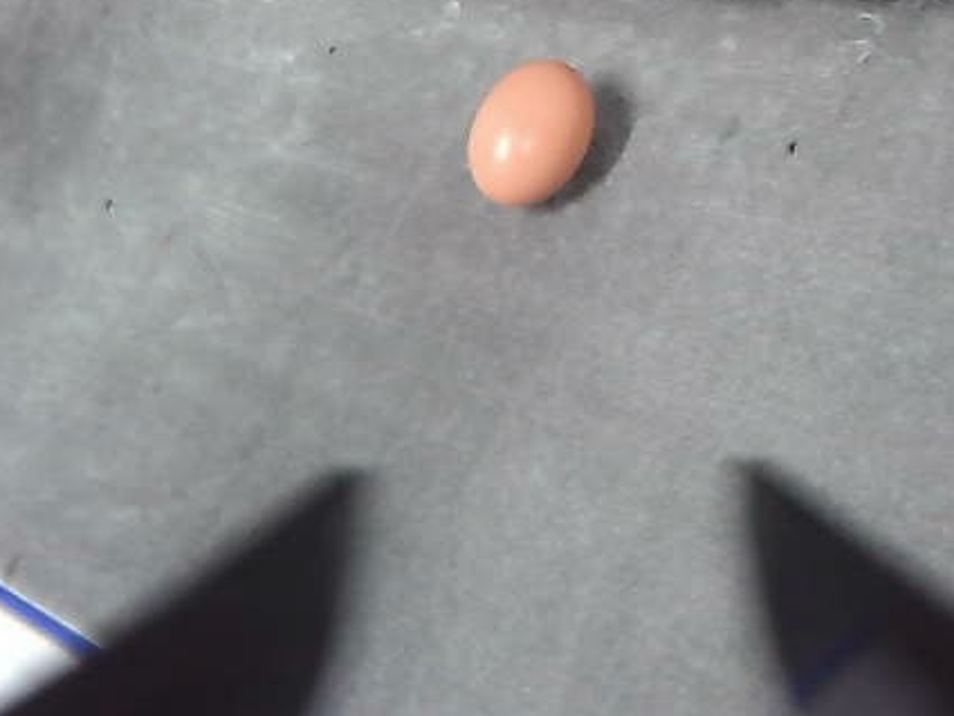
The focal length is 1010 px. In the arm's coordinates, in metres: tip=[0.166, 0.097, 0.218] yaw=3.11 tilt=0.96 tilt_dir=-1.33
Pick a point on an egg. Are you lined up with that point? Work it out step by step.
Egg: pixel (533, 129)
Going straight down, the gripper lands at: (797, 706)
Gap right in the picture ≈ -0.065 m
Gap up in the picture ≈ 0.185 m
Picture right, in the arm's axes = (cos(yaw), sin(yaw)) = (cos(3.11), sin(3.11)) = (-1.000, 0.032)
Picture up, in the arm's axes = (-sin(yaw), cos(yaw)) = (-0.032, -1.000)
Move = gap right × picture right + gap up × picture up = -0.065 × (-1.000, 0.032) + 0.185 × (-0.032, -1.000) = (0.059, -0.187) m
Target = tip + move = (0.166, 0.097) + (0.059, -0.187) = (0.225, -0.090) m
Length of the move = √(0.059² + (-0.187)²) = 0.196 m
Lined up (within 0.02 m)? 0.196 ≥ 0.02, so no
